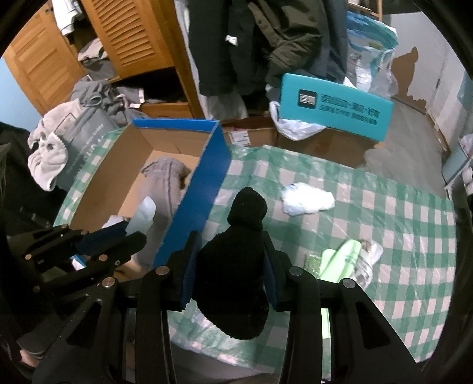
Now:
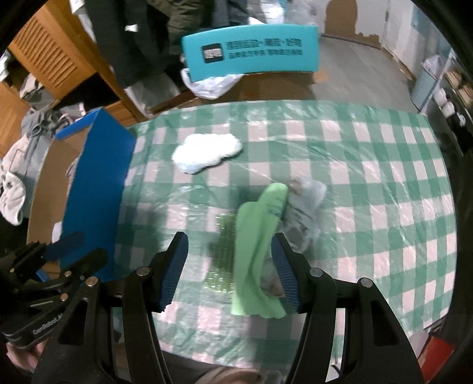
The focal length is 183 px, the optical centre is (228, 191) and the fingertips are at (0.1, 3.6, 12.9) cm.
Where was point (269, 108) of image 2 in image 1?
[355, 176]
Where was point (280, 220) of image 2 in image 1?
[353, 268]
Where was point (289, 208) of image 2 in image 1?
[360, 260]
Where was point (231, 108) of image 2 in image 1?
[327, 166]
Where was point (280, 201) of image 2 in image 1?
[355, 254]
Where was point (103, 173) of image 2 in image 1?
[204, 187]
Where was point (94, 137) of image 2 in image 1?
[208, 149]
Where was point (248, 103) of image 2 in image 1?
[341, 166]
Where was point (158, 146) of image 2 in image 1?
[261, 179]
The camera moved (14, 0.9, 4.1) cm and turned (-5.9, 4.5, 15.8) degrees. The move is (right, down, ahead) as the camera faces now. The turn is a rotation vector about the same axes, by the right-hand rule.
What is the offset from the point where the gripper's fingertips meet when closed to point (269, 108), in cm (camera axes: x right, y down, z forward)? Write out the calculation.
Same point in image 1: (355, 176)
Lens distortion: too large to triangulate
Depth ≈ 26.9 cm
Right of the camera ≈ 6.5 cm
Down from the camera ≈ -13.4 cm
From the fingertips = (right, down, depth) - fingertips = (6.5, -13.4, 26.9) - (0.1, 3.6, 12.9) = (6.4, -17.0, 14.0) cm
Is that point where the fingertips would close? no
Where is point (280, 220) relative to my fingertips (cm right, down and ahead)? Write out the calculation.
Same point in image 1: (353, 268)
Lens distortion: too large to triangulate
Depth ≈ 19.8 cm
Right of the camera ≈ 5.8 cm
Down from the camera ≈ 3.3 cm
From the fingertips = (right, down, depth) - fingertips = (5.8, 3.3, 19.8) - (0.1, 3.6, 12.9) = (5.7, -0.3, 6.9) cm
Is that point where the fingertips would close? no
